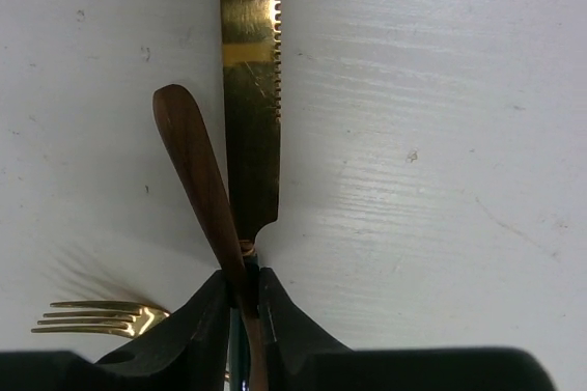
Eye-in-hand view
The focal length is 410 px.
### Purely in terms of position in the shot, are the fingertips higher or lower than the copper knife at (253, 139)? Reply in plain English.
In the shot, the fingertips appear lower than the copper knife at (253, 139).

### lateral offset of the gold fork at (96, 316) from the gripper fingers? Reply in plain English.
That's 2.5 inches left.

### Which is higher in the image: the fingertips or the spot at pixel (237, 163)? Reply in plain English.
In the image, the spot at pixel (237, 163) appears higher than the fingertips.

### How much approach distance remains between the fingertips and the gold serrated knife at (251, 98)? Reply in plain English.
Roughly 0.7 inches.

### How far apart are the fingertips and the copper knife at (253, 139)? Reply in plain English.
I'd put it at 2.1 inches.

